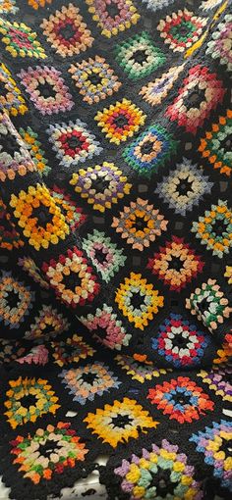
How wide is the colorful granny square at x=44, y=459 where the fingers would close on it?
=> Something like 95 mm.
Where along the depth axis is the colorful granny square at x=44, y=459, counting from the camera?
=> 986 mm or so.
